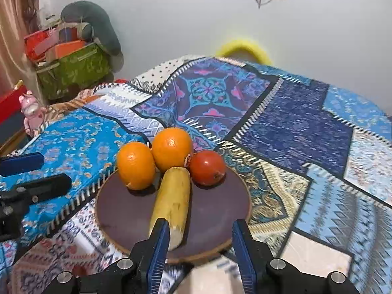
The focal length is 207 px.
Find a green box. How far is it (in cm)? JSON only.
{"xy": [72, 67], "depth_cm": 102.9}
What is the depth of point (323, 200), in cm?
26.0
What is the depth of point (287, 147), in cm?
33.8
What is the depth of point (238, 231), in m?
0.098
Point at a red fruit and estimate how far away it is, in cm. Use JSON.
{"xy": [206, 162], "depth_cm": 26.8}
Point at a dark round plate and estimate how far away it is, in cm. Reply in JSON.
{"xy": [215, 208], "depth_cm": 25.2}
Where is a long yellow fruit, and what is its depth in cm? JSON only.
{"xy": [172, 201], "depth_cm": 21.2}
